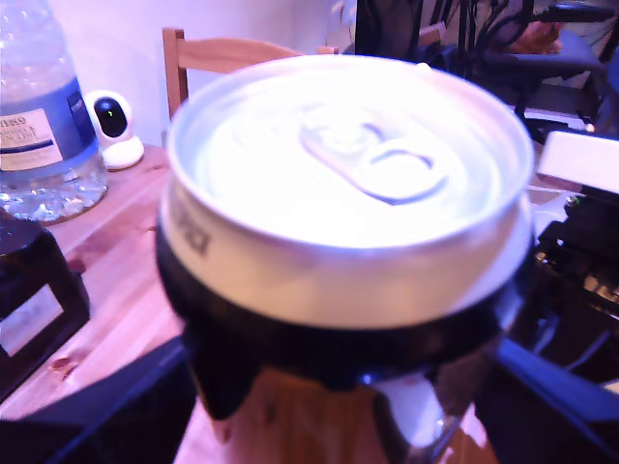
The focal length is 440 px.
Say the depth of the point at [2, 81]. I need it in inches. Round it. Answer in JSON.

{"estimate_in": 19}

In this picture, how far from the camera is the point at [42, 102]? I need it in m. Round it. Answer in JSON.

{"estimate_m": 0.52}

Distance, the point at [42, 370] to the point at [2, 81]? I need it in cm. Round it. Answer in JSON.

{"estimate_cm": 33}

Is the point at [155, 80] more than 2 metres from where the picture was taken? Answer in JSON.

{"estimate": false}

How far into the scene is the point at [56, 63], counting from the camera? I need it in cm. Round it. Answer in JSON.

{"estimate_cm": 53}

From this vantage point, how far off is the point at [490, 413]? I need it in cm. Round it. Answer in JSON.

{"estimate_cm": 11}

